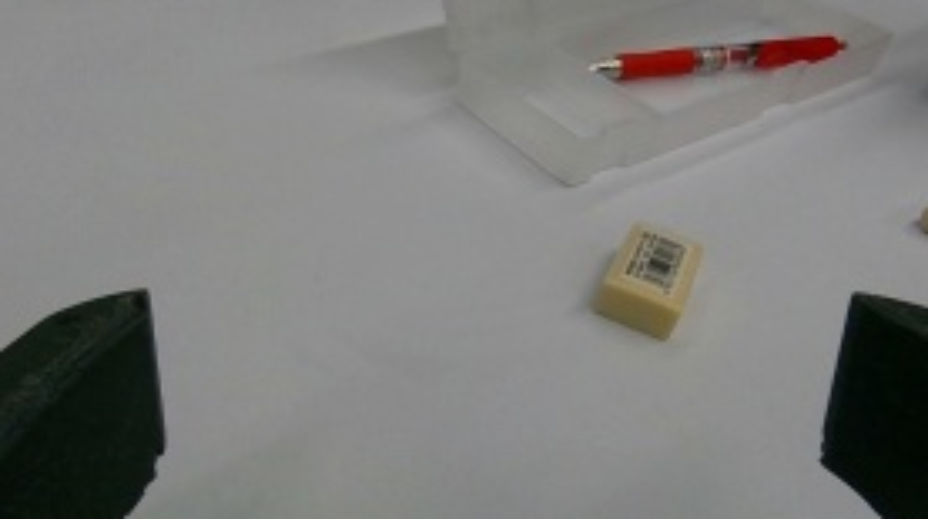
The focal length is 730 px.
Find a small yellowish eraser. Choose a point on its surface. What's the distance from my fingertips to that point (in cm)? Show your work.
Where the fingertips would meet: pixel (491, 319), depth ~ 11.4 cm
Small yellowish eraser: pixel (644, 292), depth ~ 20.3 cm
Forward = object depth - fingertip depth = 20.3 - 11.4 = 8.9 cm
Right of the fingertips ~ 5.1 cm
Down from the fingertips ~ -0.2 cm
Total distance = sqrt(forward**2 + right**2 + down**2) = sqrt(8.9**2 + 5.1**2 + (-0.2)**2) = 10.3 cm
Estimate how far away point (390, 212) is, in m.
0.244
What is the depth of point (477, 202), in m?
0.252
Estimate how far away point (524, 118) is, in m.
0.267
